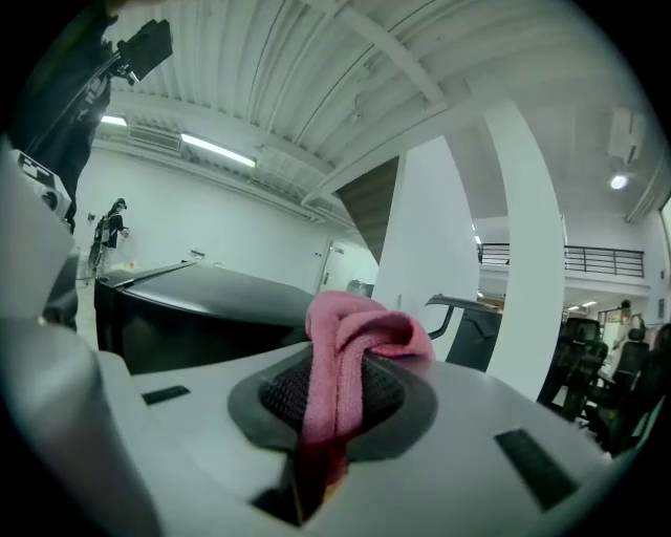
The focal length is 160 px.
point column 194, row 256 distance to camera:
2.64m.
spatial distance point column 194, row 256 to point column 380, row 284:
3.52m.
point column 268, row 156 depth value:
2.22m.
